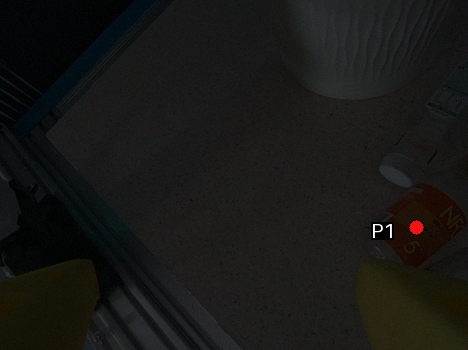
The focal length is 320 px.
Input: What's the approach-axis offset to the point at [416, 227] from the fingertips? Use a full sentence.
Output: To be level with the point at [416, 227], the gripper must still advance 6.7 inches.
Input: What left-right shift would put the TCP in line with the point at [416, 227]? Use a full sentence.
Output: Measured sideways from the fingers, the position of the point at [416, 227] is 7.1 inches to the right.
